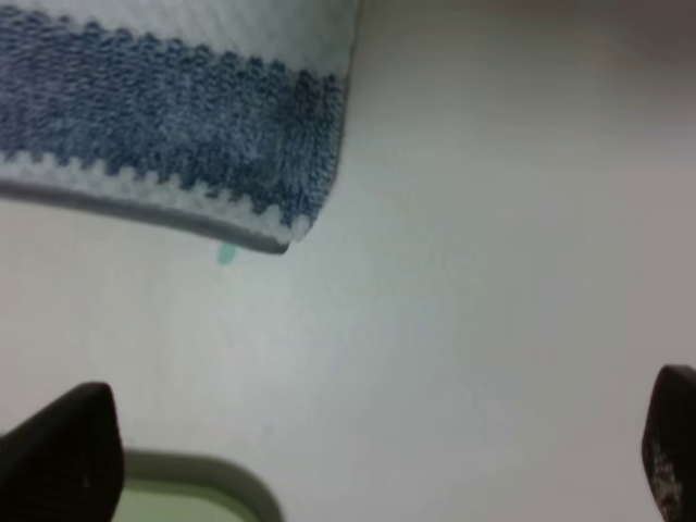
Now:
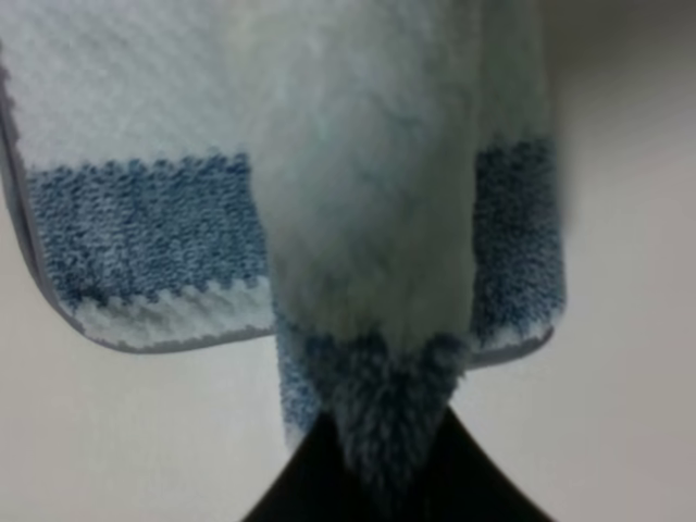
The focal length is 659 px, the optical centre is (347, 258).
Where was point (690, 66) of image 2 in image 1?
[579, 44]
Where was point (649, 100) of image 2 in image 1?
[541, 71]
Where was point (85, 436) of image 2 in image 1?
out of view
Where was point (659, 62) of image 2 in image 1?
[553, 36]
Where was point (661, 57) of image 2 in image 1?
[555, 31]
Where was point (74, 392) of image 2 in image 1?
out of view
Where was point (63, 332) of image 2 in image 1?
out of view
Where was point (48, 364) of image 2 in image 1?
out of view
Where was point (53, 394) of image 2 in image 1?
out of view
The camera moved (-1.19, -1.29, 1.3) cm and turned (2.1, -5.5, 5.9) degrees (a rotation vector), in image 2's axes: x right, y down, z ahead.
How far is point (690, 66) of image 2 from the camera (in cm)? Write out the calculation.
Match in image 1: (579, 44)
Lens distortion: small
Corrected for the turn = (579, 44) rotated by (-2.1, 5.5, -5.9) degrees = (626, 36)
Disparity in x = 626 − 690 = -64 px
Pixels from centre = 626 − 347 = 279 px
Depth = (focal length × move right − pixels from centre × move ahead) ÷ disparity = (659 × (-1.19) − 279 × 1.3) ÷ (-64) = (-784.21 − 362.7) ÷ (-64) = -1146.91 ÷ (-64) = 17.9 cm
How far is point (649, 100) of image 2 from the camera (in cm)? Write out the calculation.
Match in image 1: (541, 71)
Lens distortion: small
Corrected for the turn = (541, 71) rotated by (-2.1, 5.5, -5.9) degrees = (590, 69)
Disparity in x = 590 − 649 = -59 px
Pixels from centre = 590 − 347 = 243 px
Depth = (focal length × move right − pixels from centre × move ahead) ÷ disparity = (659 × (-1.19) − 243 × 1.3) ÷ (-59) = (-784.21 − 315.9) ÷ (-59) = -1100.11 ÷ (-59) = 18.6 cm
